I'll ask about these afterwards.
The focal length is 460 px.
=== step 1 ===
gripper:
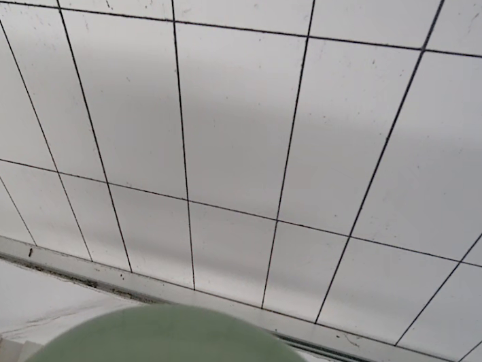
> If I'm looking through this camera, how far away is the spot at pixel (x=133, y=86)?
roughly 31.9 cm
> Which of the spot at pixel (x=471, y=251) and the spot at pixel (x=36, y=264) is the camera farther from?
the spot at pixel (x=36, y=264)
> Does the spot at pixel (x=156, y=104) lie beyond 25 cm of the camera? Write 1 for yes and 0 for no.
1
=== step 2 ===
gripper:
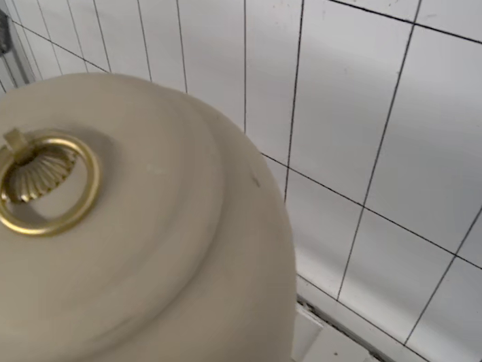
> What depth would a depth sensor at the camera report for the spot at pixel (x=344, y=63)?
roughly 35.8 cm
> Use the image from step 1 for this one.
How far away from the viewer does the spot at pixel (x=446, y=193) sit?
roughly 32.5 cm
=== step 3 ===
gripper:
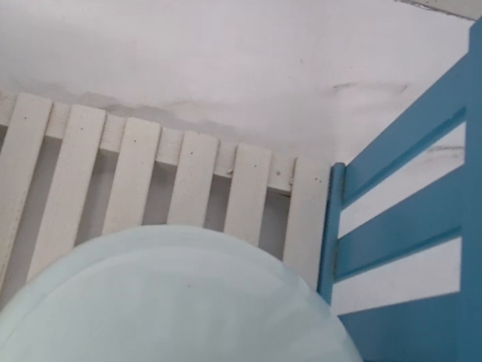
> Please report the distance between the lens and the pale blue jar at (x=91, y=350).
roughly 9.8 cm
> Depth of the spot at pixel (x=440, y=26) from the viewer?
roughly 33.4 cm
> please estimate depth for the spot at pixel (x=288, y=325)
roughly 11.3 cm
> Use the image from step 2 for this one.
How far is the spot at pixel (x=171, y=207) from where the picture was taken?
roughly 9.0 cm
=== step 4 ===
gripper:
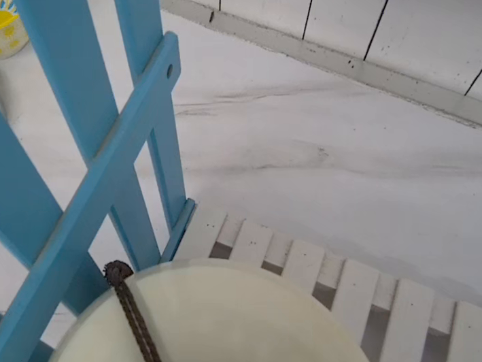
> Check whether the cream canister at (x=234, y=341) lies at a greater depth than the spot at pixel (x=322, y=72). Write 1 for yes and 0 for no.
0
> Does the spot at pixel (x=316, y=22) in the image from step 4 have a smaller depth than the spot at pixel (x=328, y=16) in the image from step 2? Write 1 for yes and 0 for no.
0
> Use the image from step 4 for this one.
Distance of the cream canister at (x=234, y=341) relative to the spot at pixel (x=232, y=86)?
roughly 26.2 cm
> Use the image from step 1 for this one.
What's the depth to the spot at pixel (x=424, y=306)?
roughly 42.3 cm
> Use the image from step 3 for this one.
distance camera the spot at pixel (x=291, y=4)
roughly 31.5 cm
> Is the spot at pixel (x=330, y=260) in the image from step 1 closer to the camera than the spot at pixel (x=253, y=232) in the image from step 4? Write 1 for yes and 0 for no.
0
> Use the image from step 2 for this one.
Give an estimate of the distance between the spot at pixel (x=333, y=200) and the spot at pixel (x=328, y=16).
roughly 16.2 cm
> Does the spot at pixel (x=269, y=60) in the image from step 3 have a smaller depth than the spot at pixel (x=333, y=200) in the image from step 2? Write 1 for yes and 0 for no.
1
